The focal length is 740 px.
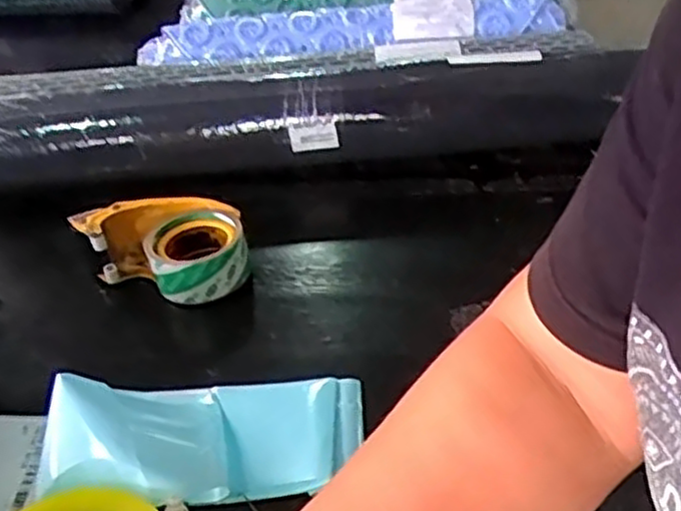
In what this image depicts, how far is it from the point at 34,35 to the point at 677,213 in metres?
1.307

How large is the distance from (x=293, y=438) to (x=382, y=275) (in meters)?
0.186

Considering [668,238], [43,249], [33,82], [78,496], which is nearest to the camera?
[668,238]

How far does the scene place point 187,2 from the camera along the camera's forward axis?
41.53 inches

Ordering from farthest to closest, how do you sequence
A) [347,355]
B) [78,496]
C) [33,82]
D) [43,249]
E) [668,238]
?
[33,82] → [43,249] → [347,355] → [78,496] → [668,238]

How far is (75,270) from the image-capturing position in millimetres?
748

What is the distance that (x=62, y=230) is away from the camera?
0.787 metres

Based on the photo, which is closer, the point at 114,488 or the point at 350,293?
the point at 114,488

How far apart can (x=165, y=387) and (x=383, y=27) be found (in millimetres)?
553

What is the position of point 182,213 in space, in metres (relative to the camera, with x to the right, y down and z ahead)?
(-0.149, -0.039, 0.719)

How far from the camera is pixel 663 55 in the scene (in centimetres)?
25.6

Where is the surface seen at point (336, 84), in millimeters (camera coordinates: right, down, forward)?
(-3, -182, 805)

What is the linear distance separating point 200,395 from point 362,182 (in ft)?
1.037

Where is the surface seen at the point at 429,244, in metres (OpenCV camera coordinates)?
(0.082, -0.010, 0.685)

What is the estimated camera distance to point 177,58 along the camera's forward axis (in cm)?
97.9

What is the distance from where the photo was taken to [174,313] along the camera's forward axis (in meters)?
0.687

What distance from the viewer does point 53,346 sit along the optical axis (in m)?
0.617

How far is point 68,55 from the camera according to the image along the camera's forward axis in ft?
4.222

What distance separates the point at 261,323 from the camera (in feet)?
2.113

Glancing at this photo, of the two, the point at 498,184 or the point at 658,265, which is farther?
the point at 498,184

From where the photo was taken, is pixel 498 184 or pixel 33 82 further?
pixel 33 82

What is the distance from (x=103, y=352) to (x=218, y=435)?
0.163 meters

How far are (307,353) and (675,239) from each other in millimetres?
403
